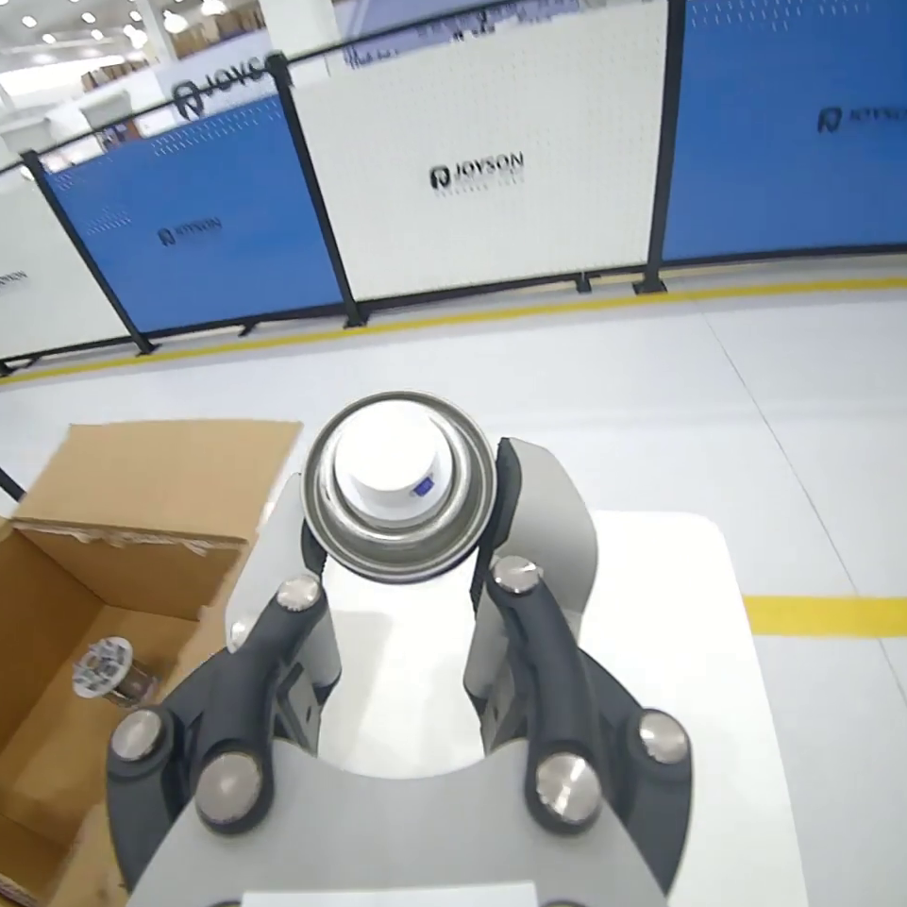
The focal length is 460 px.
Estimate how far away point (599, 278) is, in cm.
220.8
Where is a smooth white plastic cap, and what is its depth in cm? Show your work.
Location: (390, 458)
Endpoints: (393, 400), (393, 522)
Apparent span = 522 − 400 = 122 px
Real span ≈ 2.5 cm
Distance from the camera = focal length × real span / apparent span = 460 × 2.5 / 122 = 9.4 cm
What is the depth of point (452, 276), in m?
2.297
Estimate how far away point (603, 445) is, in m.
1.425
